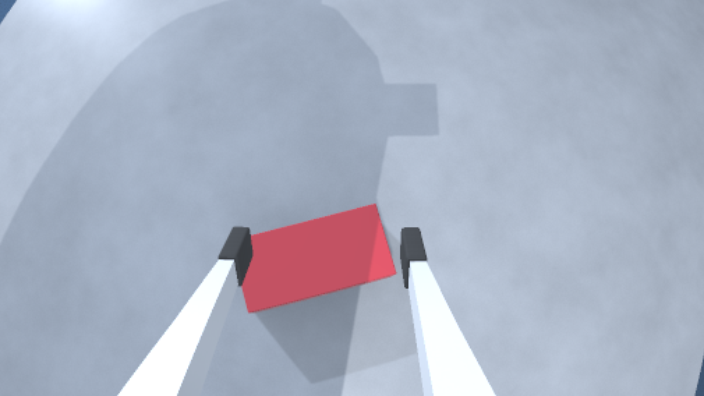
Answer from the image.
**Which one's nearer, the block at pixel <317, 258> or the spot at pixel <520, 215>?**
The block at pixel <317, 258>.

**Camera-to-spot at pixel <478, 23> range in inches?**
~12.2 in.

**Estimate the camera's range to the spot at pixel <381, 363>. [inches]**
~9.6 in.

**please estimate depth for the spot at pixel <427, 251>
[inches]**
~10.3 in.

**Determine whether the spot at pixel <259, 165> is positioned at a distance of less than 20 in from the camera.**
Yes.

